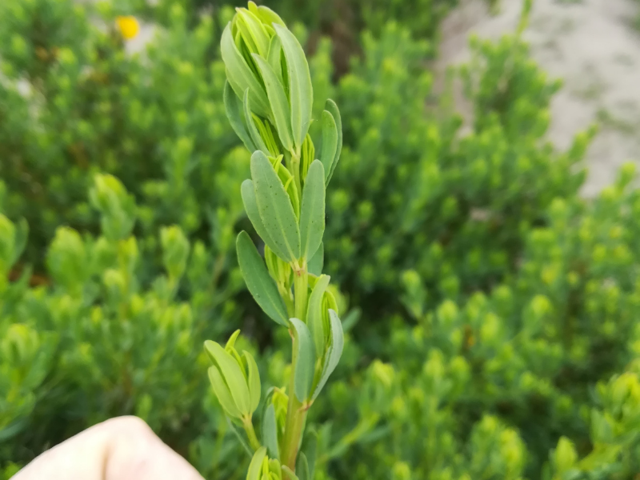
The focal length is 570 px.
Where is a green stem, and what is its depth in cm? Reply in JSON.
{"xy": [294, 426], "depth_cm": 9.5}
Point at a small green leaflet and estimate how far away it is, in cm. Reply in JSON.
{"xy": [298, 84], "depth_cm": 8.8}
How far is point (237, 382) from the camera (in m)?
0.096
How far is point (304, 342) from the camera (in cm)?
8.6
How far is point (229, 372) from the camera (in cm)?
9.5
